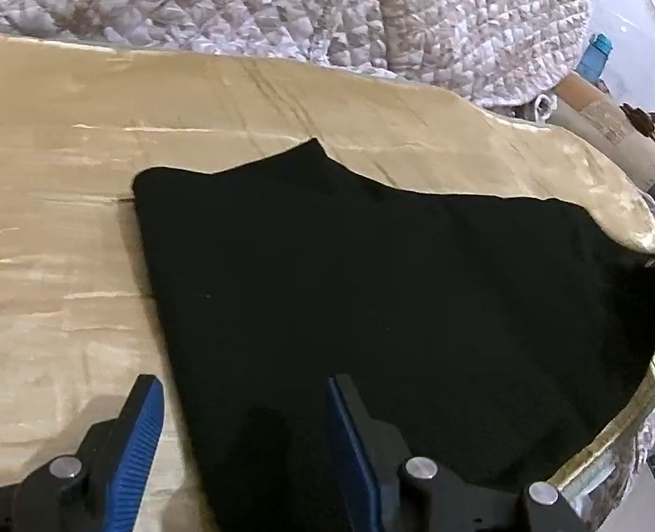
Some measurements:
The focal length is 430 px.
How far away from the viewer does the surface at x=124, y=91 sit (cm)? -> Maybe 27.6 cm.
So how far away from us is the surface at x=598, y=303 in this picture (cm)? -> Maybe 29.6 cm.
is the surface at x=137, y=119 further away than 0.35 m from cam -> no
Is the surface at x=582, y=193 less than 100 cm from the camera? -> yes
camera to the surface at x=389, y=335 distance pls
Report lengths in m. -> That's 0.190 m.
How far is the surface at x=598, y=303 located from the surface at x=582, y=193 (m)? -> Around 0.346 m, point to point.
